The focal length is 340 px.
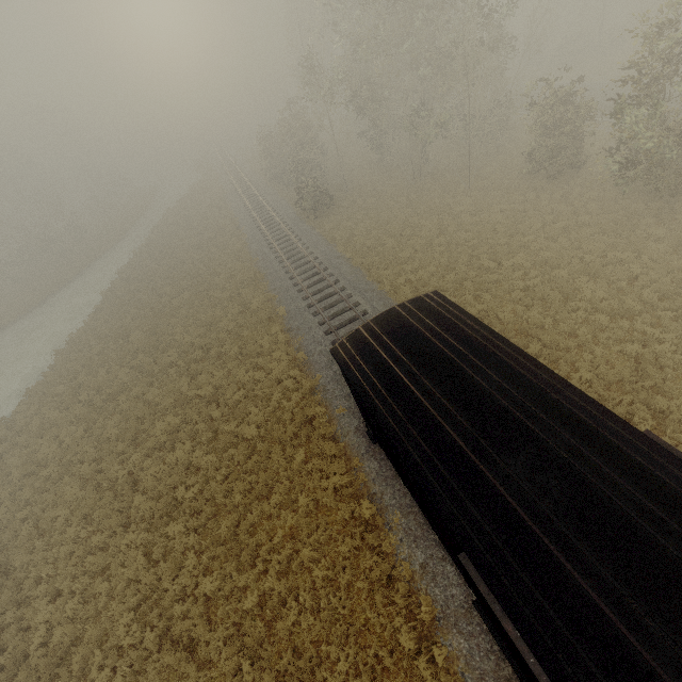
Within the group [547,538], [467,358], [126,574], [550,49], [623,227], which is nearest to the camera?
[547,538]

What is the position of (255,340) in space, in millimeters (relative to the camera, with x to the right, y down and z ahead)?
(-4992, -31, 19844)

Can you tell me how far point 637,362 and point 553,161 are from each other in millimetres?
15367

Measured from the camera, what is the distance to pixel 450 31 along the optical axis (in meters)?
20.8

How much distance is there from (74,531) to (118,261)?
34.9 metres

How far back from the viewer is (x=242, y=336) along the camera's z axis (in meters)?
19.9

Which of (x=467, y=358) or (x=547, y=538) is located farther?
(x=467, y=358)

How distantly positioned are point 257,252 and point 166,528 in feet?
68.9

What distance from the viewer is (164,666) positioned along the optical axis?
995cm

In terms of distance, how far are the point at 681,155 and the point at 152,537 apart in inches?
1054

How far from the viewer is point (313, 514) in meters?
11.8

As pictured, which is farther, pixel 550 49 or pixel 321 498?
pixel 550 49

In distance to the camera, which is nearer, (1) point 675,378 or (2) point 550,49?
(1) point 675,378

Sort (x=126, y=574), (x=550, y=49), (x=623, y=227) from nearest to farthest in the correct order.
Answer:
(x=126, y=574) → (x=623, y=227) → (x=550, y=49)

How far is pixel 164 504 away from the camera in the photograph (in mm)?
13422

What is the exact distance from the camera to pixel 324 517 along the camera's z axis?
11.2m

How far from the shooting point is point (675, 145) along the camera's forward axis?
15375 mm

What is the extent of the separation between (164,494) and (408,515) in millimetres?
10058

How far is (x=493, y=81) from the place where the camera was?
86.0 ft

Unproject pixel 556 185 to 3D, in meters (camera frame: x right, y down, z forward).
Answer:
(13.68, -9.83, 21.62)

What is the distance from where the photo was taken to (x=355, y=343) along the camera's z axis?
8883mm
